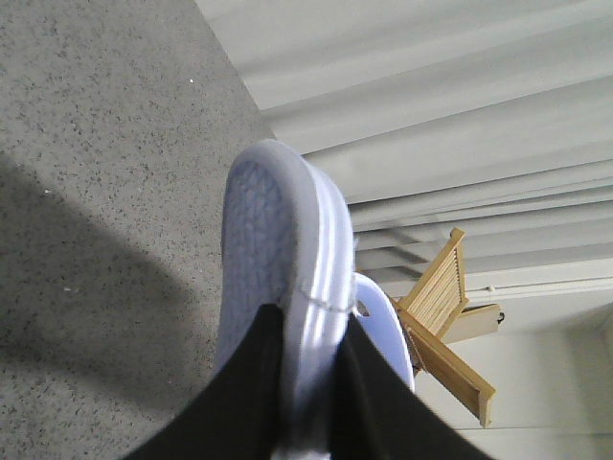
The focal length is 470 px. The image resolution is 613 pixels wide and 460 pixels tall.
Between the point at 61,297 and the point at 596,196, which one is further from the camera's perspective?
the point at 596,196

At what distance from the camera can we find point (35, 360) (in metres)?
0.271

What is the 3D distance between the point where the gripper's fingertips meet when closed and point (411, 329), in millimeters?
823

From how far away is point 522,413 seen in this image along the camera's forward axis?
5.446 feet

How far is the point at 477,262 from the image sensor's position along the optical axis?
1206 millimetres

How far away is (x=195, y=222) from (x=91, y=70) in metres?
0.172

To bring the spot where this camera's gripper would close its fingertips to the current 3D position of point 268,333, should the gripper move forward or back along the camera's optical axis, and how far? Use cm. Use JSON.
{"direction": "back", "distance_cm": 1.9}

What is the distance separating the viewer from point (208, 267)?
1.571 feet

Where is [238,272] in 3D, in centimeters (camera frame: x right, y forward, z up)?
(-2.0, 14.0, -1.8)

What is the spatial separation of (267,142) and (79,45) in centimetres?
27.2

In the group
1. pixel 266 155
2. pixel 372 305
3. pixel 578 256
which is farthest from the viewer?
pixel 578 256

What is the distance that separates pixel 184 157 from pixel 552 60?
503 mm

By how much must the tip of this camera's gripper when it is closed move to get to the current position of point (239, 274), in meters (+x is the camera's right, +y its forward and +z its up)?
(-0.019, 0.023, 0.014)

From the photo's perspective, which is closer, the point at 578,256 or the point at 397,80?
the point at 397,80

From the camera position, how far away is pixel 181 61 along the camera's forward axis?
0.481 meters

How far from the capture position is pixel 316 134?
0.740 m

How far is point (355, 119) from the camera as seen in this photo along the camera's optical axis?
2.345 ft

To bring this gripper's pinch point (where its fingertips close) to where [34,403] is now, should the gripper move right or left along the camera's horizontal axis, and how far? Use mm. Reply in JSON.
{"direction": "left", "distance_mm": 152}

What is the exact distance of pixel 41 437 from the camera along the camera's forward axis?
0.268 meters

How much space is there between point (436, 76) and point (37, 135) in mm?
534

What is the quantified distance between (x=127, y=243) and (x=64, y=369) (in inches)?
4.04

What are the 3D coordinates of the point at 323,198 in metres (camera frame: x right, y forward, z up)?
(0.004, 0.111, 0.003)

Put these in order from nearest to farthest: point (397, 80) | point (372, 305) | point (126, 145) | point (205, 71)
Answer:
point (372, 305)
point (126, 145)
point (205, 71)
point (397, 80)

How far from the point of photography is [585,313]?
1531mm

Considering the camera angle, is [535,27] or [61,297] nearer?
[61,297]

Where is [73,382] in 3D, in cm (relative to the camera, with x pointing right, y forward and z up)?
(-14.4, 29.4, -10.6)

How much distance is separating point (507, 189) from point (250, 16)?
1.951 ft
